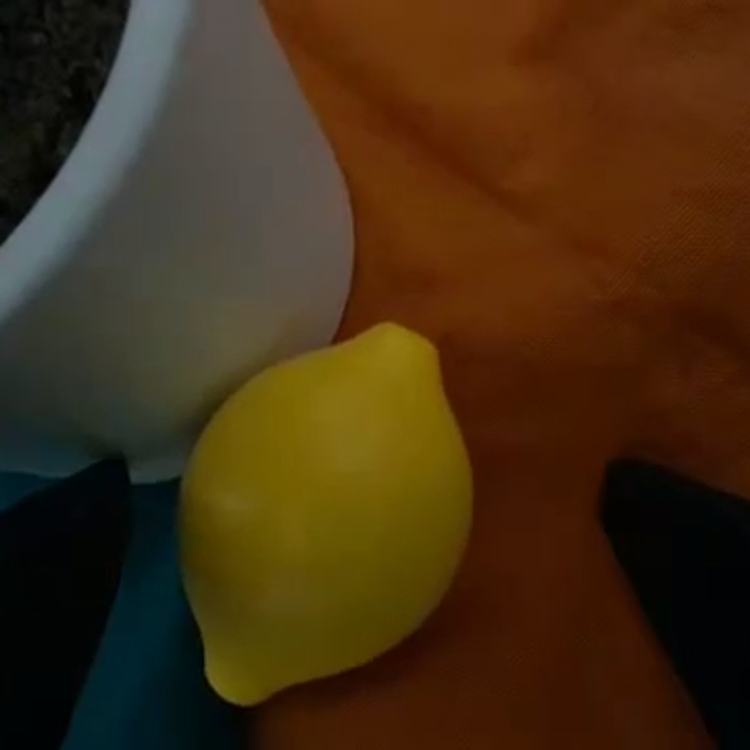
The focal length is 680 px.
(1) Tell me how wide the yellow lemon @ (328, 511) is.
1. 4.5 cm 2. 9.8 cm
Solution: 1
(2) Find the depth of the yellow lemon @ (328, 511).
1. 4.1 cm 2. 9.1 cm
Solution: 2
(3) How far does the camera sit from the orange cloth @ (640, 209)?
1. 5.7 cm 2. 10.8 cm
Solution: 2
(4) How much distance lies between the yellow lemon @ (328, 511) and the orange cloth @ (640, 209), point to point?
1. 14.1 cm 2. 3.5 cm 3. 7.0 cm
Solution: 3
